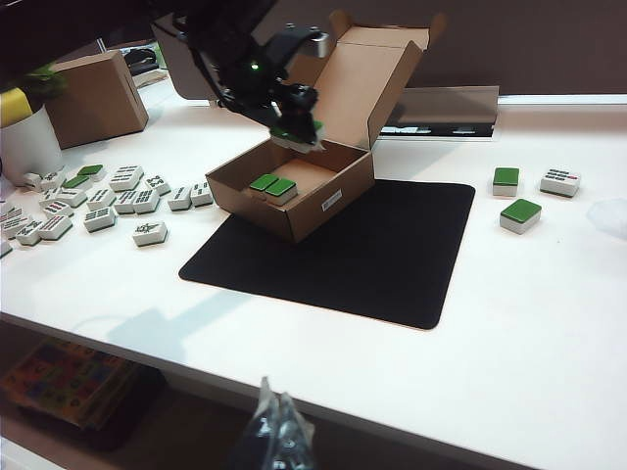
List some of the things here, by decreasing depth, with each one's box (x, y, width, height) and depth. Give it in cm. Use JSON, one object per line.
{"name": "brown cardboard box", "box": [46, 51, 102, 98], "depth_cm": 104.9}
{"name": "white plant pot", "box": [0, 107, 63, 79], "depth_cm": 92.6}
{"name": "open cardboard box", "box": [207, 11, 239, 232], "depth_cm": 76.5}
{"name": "black mat", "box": [179, 180, 295, 149], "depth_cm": 58.6}

